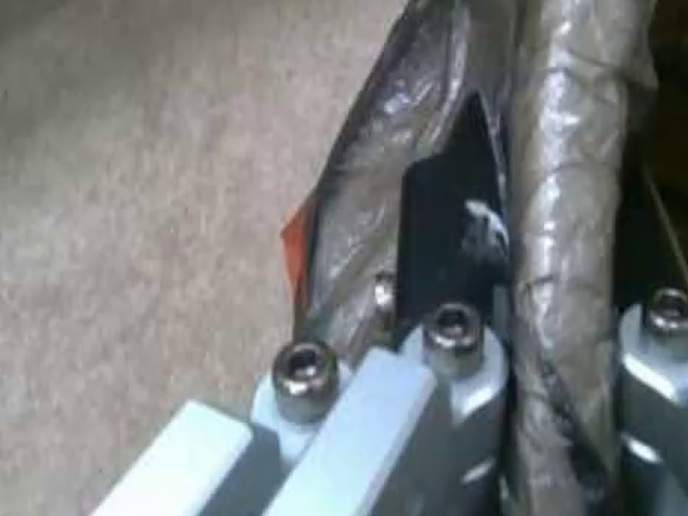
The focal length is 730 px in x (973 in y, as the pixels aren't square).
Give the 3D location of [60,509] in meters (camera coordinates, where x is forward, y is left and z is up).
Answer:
(0.420, 0.152, -0.101)

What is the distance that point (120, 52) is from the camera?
0.467 m

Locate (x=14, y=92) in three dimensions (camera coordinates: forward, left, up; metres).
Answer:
(0.470, 0.206, 0.079)

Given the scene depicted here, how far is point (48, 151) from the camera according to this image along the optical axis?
460mm

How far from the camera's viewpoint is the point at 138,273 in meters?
0.441

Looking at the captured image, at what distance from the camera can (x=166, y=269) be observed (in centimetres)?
44.0

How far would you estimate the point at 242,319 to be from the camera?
43.0 centimetres

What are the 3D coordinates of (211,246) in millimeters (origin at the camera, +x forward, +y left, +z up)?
(440, 77, 6)

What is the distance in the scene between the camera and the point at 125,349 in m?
0.433

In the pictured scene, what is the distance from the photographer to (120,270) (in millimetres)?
443

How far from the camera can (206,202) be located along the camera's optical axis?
44.5 cm

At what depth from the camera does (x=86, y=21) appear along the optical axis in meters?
0.473
